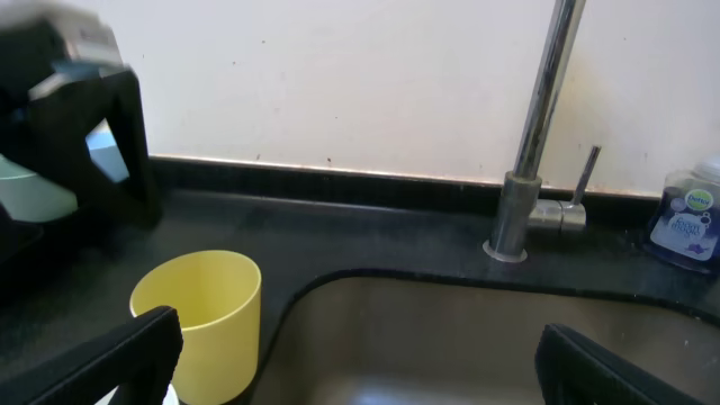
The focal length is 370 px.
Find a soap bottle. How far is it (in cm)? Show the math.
Location: (683, 228)
Opposite edges: (682, 171), (682, 267)
Size in pixels = 267 − 171 = 96 px
Physical size ≈ 10.9 cm
Distance = focal length × physical size / size in pixels = 370 × 10.9 / 96 = 42.0 cm
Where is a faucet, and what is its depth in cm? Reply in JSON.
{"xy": [525, 212], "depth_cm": 38.3}
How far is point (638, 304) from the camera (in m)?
0.366
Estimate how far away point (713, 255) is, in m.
0.401
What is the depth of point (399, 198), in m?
0.495
